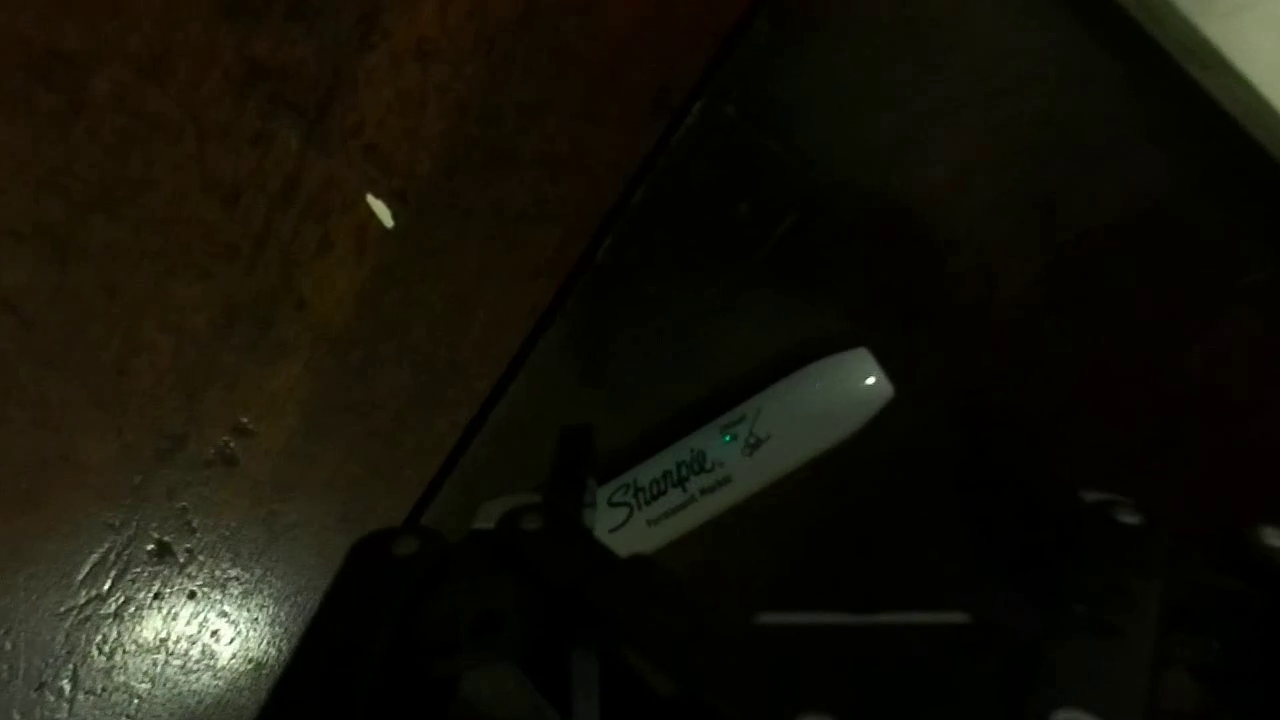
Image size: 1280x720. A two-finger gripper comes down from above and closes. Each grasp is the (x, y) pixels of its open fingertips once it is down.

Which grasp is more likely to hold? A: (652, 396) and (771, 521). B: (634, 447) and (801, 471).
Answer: A

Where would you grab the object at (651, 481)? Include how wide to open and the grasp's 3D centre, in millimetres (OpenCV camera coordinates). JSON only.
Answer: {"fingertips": [[664, 400], [768, 514]], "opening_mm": 43, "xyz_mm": [18, 24, 185]}

